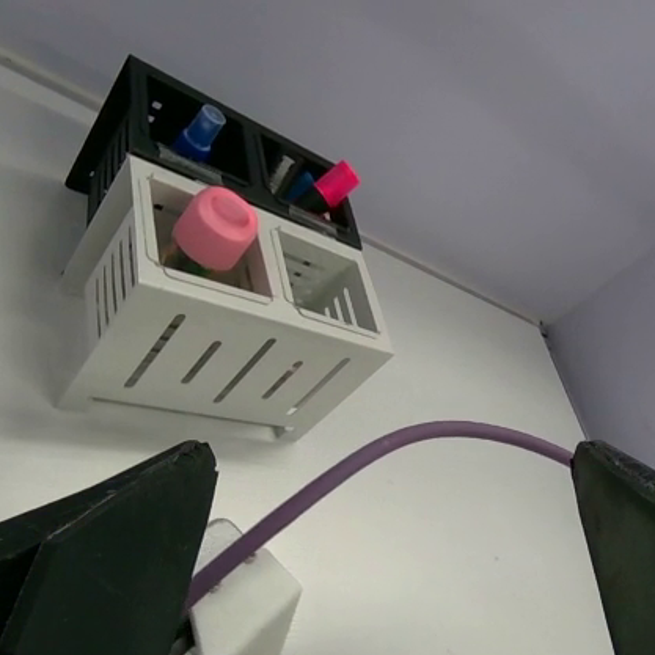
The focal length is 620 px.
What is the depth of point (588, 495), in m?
0.141
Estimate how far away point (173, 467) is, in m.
0.127
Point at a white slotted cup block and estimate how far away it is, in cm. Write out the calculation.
Position in the image: (270, 354)
Edges: (66, 268), (356, 386)
Size in the image = √((356 - 66)² + (386 - 268)²) = 313 px
True size ≈ 22.1 cm
Depth = focal length · true size / size in the image = 620 · 22.1 / 313 = 43.8 cm
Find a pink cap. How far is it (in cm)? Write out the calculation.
Position in the image: (217, 226)
Edges: (193, 260), (239, 196)
Size in the image = √((239 - 193)² + (260 - 196)²) = 79 px
True size ≈ 4.7 cm
Depth = focal length · true size / size in the image = 620 · 4.7 / 79 = 36.9 cm
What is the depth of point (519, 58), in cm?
67.2
